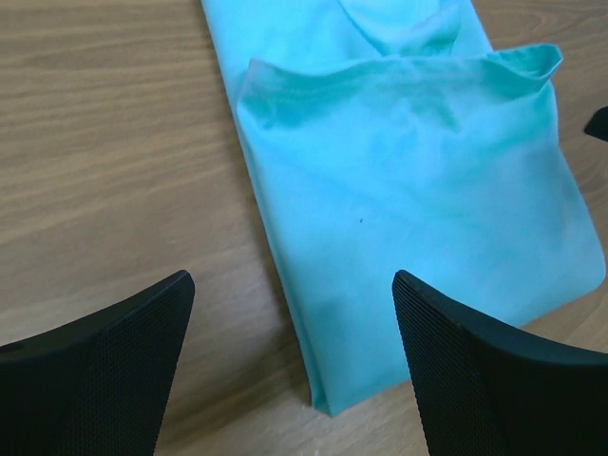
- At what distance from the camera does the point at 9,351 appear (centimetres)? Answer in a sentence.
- The point at 9,351 has a depth from the camera of 7.1 cm.
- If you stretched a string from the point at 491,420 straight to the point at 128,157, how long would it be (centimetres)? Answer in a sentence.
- In the real scene, the point at 491,420 and the point at 128,157 are separated by 18.0 cm, point to point.
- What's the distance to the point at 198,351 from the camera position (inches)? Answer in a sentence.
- The camera sees the point at 198,351 at a depth of 6.7 in.
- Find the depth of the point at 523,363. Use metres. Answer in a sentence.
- The range from the camera to the point at 523,363 is 0.060 m.
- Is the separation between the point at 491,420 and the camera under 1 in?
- no
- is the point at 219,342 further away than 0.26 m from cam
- no
